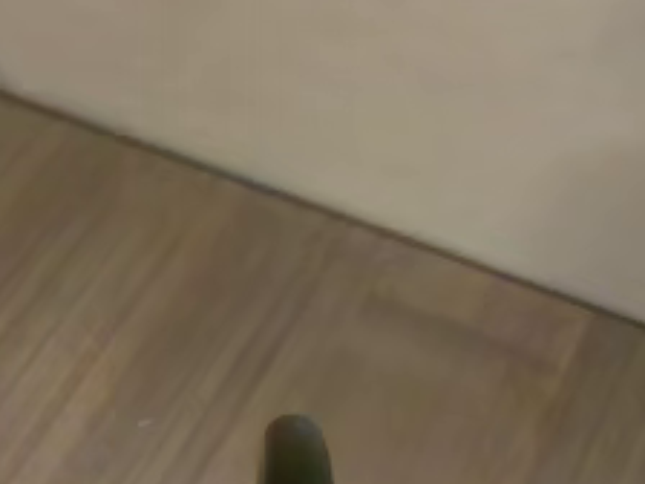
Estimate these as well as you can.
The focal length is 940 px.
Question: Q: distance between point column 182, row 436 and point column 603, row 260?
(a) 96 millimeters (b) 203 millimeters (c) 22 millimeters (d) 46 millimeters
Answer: (b) 203 millimeters

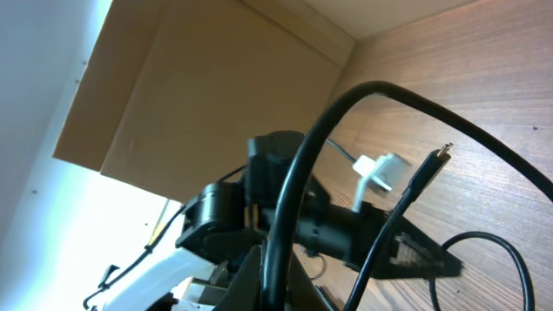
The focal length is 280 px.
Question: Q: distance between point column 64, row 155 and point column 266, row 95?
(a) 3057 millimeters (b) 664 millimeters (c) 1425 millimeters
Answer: (b) 664 millimeters

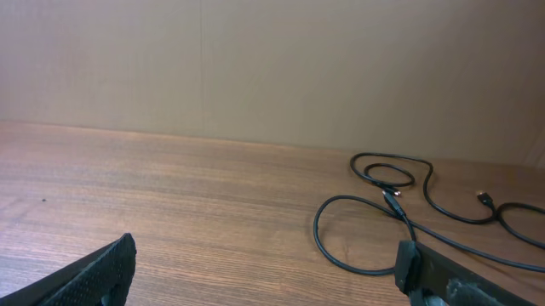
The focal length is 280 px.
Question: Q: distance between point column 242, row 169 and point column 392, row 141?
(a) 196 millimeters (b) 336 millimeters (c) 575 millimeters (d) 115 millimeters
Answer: (b) 336 millimeters

